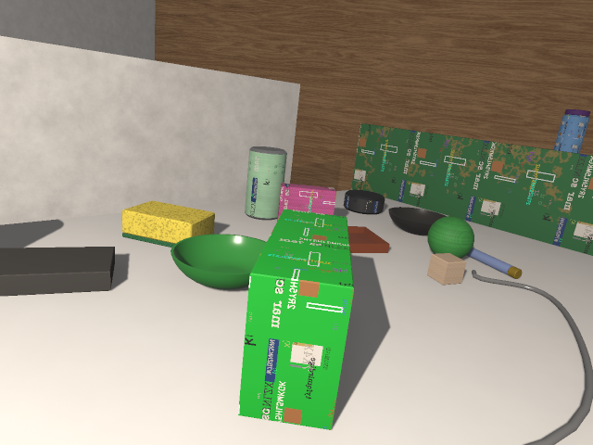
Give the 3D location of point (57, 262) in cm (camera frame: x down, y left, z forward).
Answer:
(4.1, 24.3, 41.7)

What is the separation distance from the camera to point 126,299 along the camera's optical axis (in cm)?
40.3

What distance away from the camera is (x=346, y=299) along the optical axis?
242 millimetres

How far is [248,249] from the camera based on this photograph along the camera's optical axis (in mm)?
517

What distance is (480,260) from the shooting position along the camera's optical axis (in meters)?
0.625

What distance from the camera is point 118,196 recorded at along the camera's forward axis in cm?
93.7

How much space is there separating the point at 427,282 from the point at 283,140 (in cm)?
80.7

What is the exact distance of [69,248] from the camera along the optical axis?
0.454 meters

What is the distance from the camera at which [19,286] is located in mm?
386

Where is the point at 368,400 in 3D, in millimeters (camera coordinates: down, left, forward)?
(131, -53, 302)

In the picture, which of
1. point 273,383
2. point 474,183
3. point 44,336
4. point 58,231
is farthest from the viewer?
point 474,183

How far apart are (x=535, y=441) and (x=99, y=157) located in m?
0.895

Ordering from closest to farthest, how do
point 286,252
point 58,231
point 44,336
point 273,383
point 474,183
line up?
point 273,383, point 286,252, point 44,336, point 58,231, point 474,183

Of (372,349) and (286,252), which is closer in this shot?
(286,252)

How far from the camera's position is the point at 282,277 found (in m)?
0.243

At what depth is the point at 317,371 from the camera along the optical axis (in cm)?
25.7

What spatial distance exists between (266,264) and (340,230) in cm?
10.9

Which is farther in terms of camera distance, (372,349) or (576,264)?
(576,264)

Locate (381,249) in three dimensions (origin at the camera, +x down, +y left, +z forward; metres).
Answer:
(0.041, -0.129, 0.620)

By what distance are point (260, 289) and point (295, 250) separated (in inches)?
2.06

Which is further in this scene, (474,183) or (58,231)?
(474,183)

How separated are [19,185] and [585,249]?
1070 millimetres
